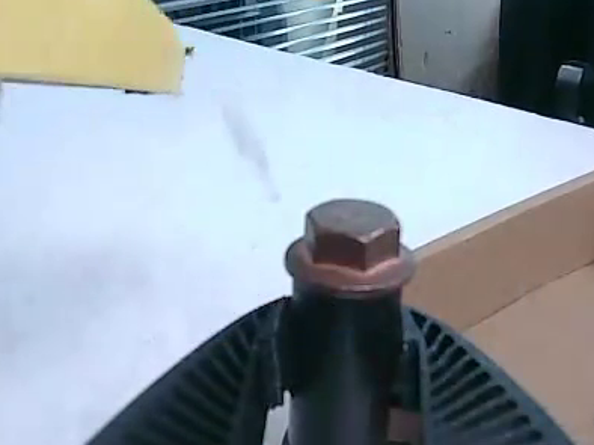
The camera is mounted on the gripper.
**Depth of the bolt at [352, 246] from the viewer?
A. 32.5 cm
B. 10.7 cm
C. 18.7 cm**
B

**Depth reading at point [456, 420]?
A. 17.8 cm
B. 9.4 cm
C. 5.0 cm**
B

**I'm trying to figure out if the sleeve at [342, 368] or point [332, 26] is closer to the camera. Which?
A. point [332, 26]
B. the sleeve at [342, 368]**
B

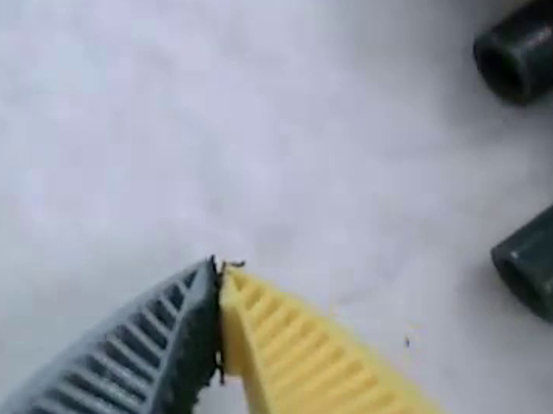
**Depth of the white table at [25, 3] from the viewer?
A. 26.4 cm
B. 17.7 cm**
B

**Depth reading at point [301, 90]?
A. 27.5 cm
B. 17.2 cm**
B

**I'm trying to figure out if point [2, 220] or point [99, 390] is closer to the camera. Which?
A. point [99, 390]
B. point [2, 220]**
A

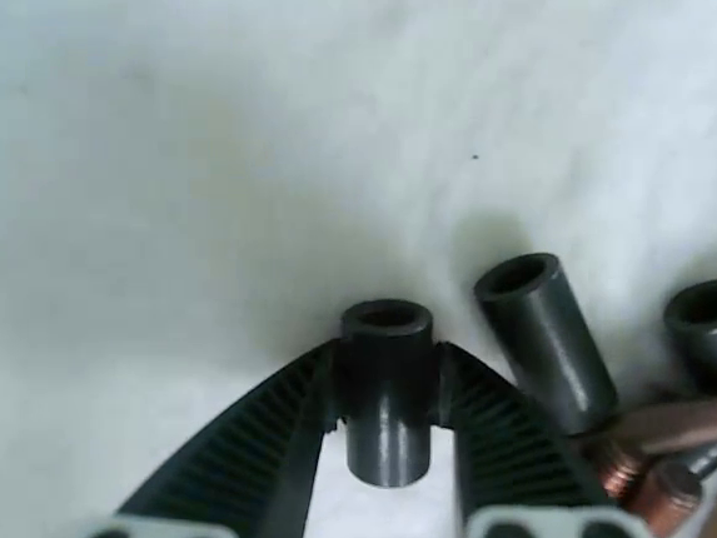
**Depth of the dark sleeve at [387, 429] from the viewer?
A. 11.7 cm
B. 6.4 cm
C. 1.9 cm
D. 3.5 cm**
A

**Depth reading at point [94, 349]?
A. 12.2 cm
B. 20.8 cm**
A

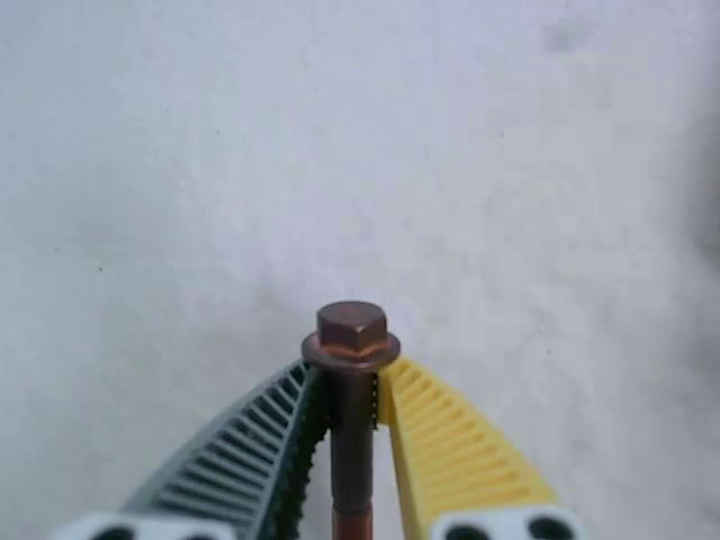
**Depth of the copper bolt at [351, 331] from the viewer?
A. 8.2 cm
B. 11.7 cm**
B

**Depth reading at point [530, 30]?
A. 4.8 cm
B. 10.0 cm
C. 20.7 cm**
C

